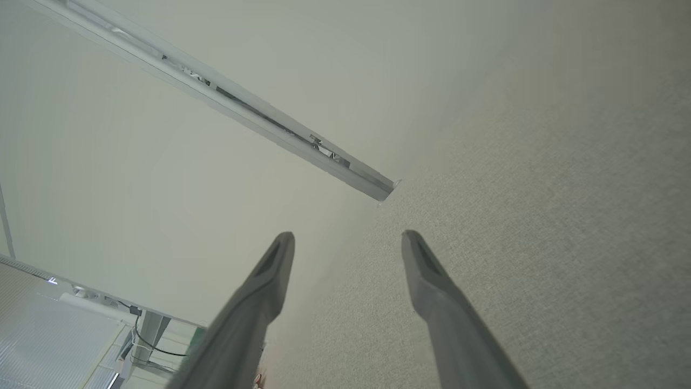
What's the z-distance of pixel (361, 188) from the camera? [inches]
Looks like 29.4 in.

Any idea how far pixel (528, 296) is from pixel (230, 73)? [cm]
About 66.7 cm.

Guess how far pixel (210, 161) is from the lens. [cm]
69.9 cm.

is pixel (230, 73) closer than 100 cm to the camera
yep

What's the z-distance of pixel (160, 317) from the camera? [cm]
134.6 cm from the camera.

